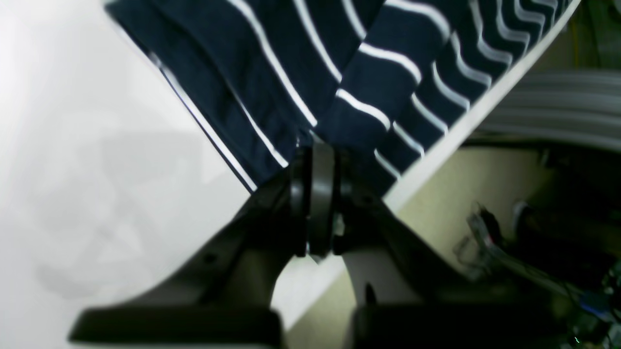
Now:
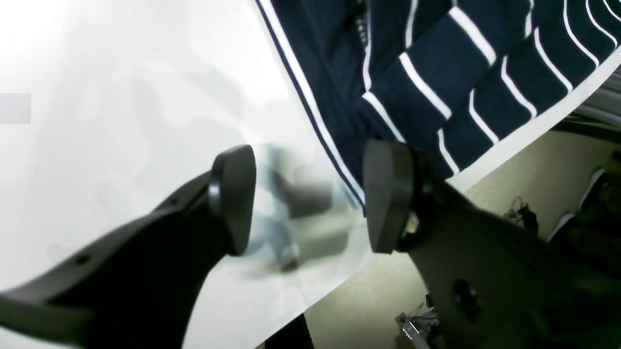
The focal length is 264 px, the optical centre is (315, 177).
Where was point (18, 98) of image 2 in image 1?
out of view
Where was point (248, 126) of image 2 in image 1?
[196, 196]
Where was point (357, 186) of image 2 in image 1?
hidden
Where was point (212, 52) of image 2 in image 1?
[158, 144]
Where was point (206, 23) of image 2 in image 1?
[151, 124]
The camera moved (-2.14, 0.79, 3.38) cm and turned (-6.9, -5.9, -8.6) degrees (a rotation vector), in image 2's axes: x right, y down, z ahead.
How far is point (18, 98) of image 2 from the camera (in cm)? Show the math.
In image 1: out of view, so can't triangulate
Depth ≈ 10.7 cm
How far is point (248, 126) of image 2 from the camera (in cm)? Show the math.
In image 1: (196, 196)
Lens distortion: small
Corrected for the turn = (196, 196) rotated by (6.9, 5.9, 8.6) degrees = (228, 149)
Shift in y = 149 − 126 = 23 px
Pixels from centre = 149 − 177 = -28 px
Depth = (focal length × move down − pixels from centre × move ahead) / shift = (264 × 0.79 − (-28) × 3.38) / 23 = (208.56 − (-94.64)) / 23 = 303.2 / 23 = 13.2 cm
